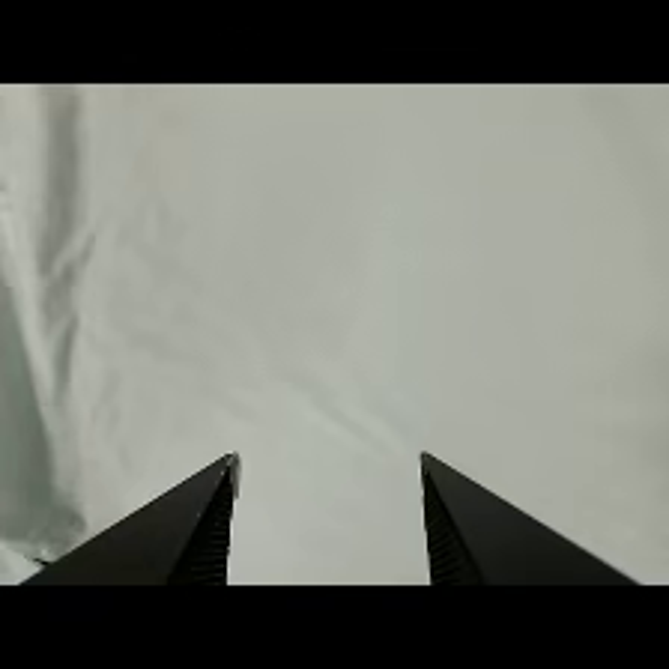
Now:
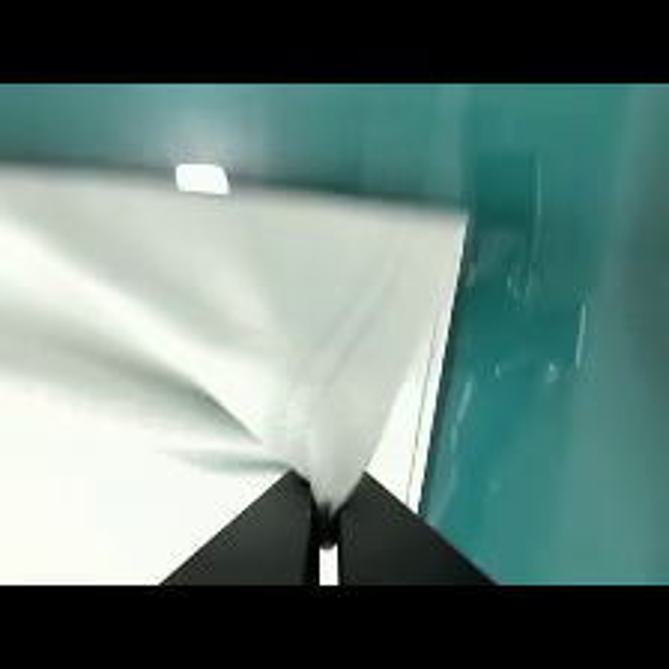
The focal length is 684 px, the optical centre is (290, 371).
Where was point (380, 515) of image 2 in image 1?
on the gripper
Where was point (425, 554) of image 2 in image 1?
on the gripper
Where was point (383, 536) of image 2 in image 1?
on the gripper
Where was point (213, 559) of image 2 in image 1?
on the gripper
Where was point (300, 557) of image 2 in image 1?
on the gripper
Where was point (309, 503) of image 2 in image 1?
on the gripper
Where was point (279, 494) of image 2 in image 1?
on the gripper
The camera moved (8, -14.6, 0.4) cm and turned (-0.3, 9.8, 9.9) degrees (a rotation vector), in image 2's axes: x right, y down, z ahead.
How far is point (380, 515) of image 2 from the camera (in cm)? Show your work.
Same point in image 1: it moves with the camera, so can't triangulate
Depth ~ 13.1 cm
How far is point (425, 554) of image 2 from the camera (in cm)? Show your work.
Same point in image 1: it moves with the camera, so can't triangulate
Depth ~ 11.4 cm
